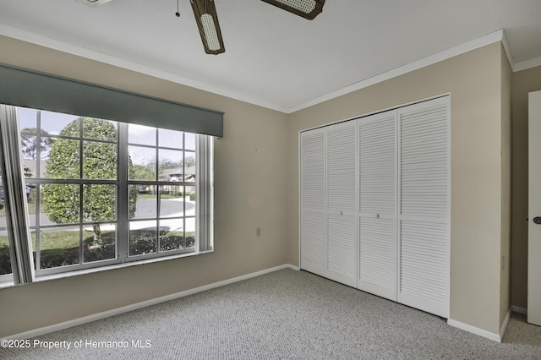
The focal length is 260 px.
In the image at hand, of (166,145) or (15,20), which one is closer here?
(15,20)

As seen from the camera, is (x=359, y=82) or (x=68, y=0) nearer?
(x=68, y=0)

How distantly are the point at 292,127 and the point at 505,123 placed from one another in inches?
102

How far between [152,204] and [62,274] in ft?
3.24

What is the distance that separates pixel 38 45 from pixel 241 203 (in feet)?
8.50

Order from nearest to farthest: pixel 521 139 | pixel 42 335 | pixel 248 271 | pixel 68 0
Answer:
1. pixel 68 0
2. pixel 42 335
3. pixel 521 139
4. pixel 248 271

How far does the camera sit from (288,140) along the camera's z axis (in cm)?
423

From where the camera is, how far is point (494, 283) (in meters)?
2.17

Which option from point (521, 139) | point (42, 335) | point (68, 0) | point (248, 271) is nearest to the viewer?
point (68, 0)

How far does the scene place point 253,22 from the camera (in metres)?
2.05

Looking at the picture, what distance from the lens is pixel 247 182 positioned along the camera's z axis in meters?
3.67

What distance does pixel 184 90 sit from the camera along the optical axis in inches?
122

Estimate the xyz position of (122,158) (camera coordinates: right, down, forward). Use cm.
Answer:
(-157, -23, 271)

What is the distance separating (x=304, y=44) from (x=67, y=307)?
325 centimetres

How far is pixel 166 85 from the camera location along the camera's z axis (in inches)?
116

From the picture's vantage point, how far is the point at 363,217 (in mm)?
3176

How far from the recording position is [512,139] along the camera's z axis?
264 cm

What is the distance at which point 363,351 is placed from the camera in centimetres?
203

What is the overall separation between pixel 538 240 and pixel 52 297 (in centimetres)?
445

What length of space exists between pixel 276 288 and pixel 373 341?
138cm

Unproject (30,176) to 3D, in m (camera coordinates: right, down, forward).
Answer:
(-2.11, -0.03, 2.25)

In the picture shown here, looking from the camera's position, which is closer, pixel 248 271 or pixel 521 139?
pixel 521 139

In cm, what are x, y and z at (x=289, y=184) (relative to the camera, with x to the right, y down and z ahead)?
(31, 8, 420)
